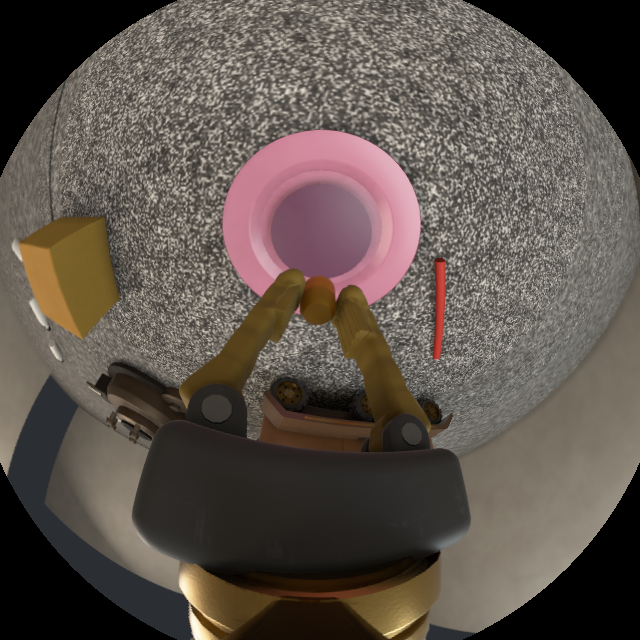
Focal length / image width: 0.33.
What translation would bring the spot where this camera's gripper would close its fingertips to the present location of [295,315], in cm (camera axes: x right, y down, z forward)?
(-4.6, 0.6, 26.5)

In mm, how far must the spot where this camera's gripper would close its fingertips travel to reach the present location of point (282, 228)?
186

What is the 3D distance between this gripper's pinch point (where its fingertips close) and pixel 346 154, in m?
0.217

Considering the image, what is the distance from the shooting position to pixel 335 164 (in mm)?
226

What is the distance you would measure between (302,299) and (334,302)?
0.062 ft

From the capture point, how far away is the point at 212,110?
167 millimetres

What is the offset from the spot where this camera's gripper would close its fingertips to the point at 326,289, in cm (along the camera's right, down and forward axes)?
(0.5, -0.3, -1.0)

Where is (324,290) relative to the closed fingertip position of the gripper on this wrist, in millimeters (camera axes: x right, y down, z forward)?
(3, -2, -12)

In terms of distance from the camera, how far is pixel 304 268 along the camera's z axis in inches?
12.33

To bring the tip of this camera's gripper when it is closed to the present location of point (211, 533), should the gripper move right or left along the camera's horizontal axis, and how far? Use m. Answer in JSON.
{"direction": "left", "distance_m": 0.019}

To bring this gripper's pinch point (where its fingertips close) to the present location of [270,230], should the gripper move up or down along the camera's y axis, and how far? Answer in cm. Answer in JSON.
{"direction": "up", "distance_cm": 12.0}

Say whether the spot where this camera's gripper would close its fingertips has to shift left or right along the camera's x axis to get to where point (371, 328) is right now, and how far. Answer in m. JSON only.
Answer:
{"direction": "right", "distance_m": 0.028}

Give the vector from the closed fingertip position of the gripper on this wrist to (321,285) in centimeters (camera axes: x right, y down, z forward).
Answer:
(0.2, -0.6, -0.8)

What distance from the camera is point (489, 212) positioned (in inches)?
9.85

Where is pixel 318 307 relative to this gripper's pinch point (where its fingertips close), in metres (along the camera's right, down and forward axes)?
(0.000, 0.008, -0.016)

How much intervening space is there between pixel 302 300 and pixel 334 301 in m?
0.019

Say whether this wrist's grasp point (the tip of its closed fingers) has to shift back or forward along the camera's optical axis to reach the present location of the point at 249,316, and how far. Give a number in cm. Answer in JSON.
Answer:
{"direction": "back", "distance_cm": 4.7}

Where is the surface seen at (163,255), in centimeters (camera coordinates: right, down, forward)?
(-29.9, -12.3, 31.3)

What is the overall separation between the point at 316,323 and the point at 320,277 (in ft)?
0.102

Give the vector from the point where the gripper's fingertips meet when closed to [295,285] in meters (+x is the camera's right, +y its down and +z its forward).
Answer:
(-0.013, -0.004, -0.019)
